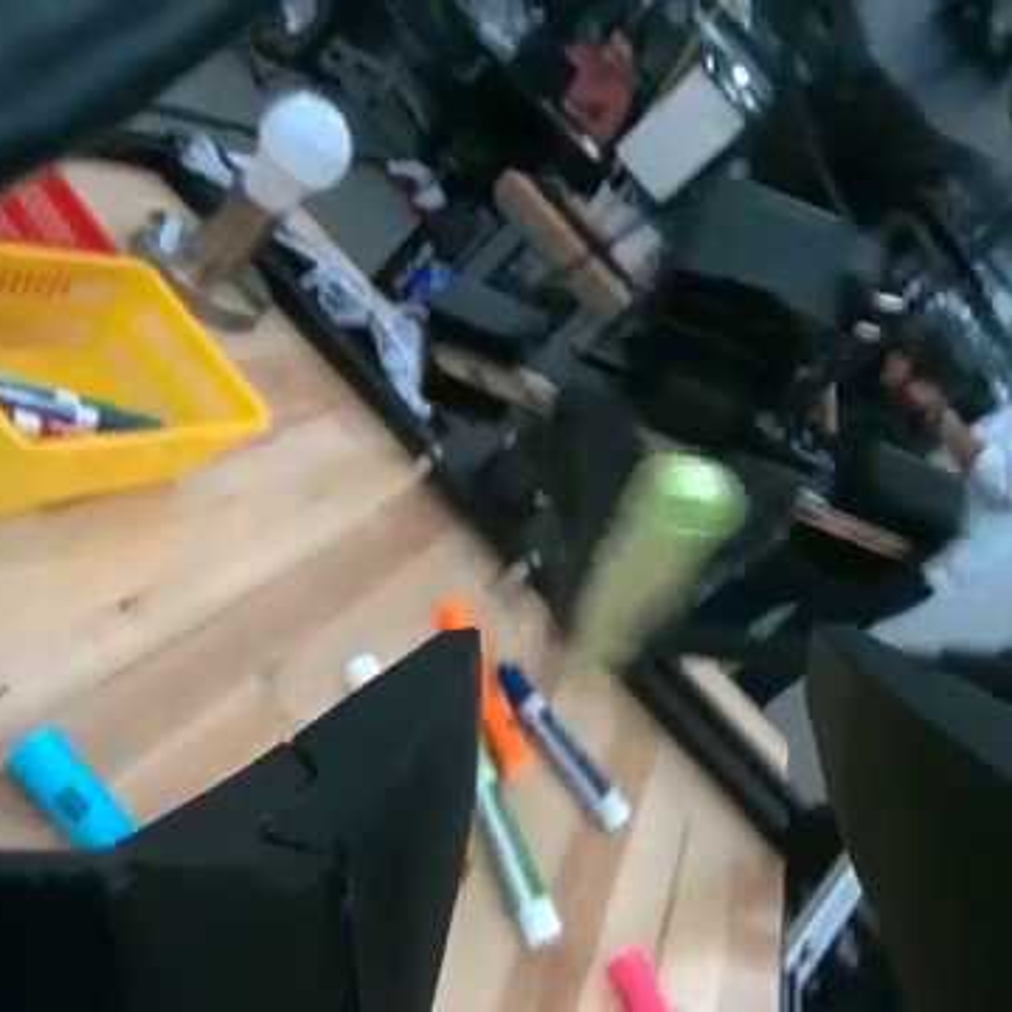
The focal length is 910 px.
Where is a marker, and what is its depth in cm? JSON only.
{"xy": [586, 782], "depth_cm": 54.9}
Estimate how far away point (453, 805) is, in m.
0.09
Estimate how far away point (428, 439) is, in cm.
69.0
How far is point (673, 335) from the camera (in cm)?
29.3
